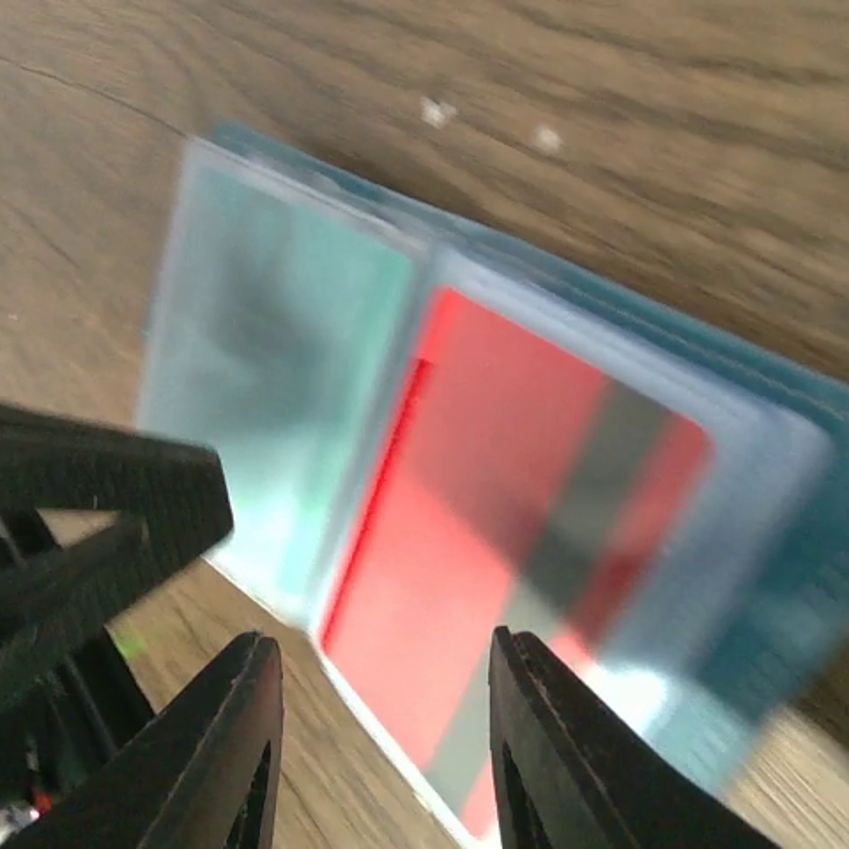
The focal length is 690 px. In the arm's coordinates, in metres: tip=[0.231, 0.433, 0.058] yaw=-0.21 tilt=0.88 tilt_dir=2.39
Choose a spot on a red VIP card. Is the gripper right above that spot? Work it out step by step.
Red VIP card: pixel (536, 481)
Where the gripper would land: (507, 627)
Error right in the image ≈ 0.006 m
Error up in the image ≈ 0.025 m
Image right, in the arm's axes = (cos(yaw), sin(yaw)) = (cos(-0.21), sin(-0.21)) = (0.978, -0.208)
Image up, in the arm's axes = (-sin(yaw), cos(yaw)) = (0.208, 0.978)
Move = error right × image right + error up × image up = 0.006 × (0.978, -0.208) + 0.025 × (0.208, 0.978) = (0.011, 0.023) m
New position = tip + move = (0.231, 0.433) + (0.011, 0.023) = (0.242, 0.456) m
Length of the move = √(0.011² + 0.023²) = 0.025 m
Lined up (within 0.02 m)? 0.025 ≥ 0.02, so no
